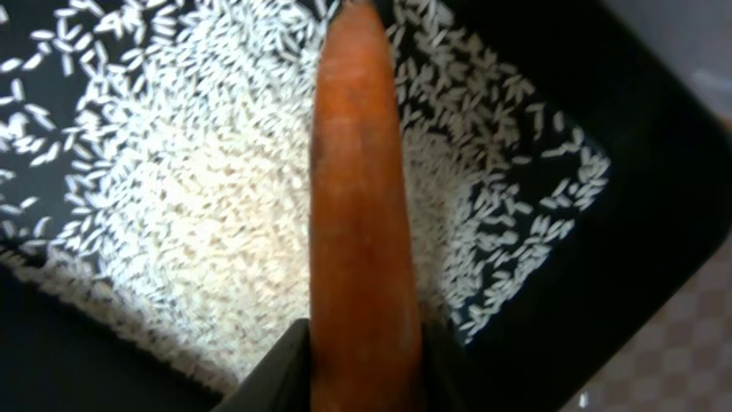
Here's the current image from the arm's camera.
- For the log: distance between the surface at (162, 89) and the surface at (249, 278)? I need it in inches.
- I'd say 2.8 in.
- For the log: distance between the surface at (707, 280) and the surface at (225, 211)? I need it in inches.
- I'd say 7.6 in.
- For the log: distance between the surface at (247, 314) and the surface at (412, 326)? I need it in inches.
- I'd say 3.2 in.
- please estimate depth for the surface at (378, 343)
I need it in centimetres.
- The surface at (378, 343) sits about 7.9 cm away.
